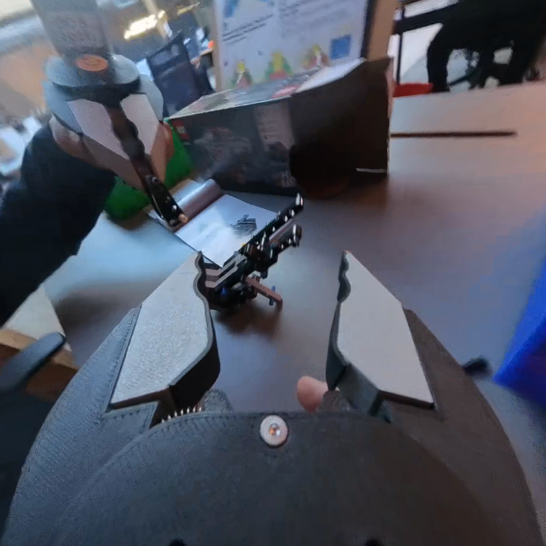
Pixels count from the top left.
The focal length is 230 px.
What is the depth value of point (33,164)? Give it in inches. roughly 10.5 inches
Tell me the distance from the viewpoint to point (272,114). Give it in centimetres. roughly 29.2 centimetres
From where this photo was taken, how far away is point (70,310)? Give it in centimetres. roughly 38.1 centimetres
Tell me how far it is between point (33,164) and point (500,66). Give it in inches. roughly 103.0 inches
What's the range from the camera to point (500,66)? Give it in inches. roughly 62.3 inches
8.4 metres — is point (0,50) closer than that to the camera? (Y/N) Y
